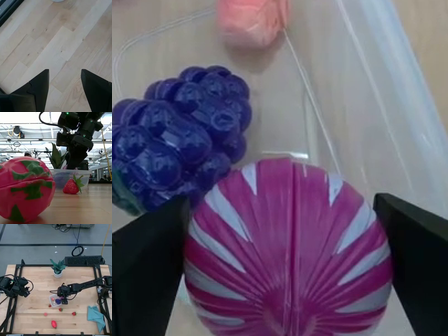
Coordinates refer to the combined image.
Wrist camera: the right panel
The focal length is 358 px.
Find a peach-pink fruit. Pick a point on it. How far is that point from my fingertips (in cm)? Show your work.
Where the fingertips would meet: at (281, 208), depth ≈ 10.9 cm
Peach-pink fruit: at (252, 10), depth ≈ 13.2 cm
Ahead = object depth - fingertip depth = 13.2 - 10.9 = 2.3 cm
Right of the fingertips ≈ -0.8 cm
Down from the fingertips ≈ -6.9 cm
Straight-line distance = √(ahead² + right² + down²) = √(2.3² + (-0.8)² + (-6.9)²) = 7.3 cm
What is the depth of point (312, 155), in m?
0.154
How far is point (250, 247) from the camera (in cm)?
8.0
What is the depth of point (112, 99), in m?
0.160
